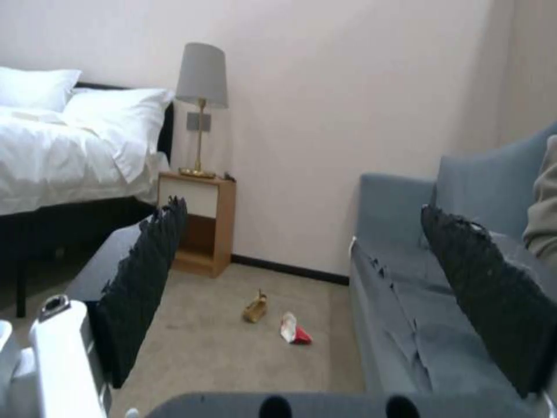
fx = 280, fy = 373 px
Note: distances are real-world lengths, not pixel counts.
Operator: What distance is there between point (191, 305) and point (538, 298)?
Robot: 1.42 meters.
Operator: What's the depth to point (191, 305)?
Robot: 1.37 meters.
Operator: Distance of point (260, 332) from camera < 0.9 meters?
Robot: No.
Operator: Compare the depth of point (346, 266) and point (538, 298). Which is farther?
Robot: Point (346, 266).
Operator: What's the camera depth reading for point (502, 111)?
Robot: 1.67 meters.
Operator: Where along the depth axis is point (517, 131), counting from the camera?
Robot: 1.51 meters.
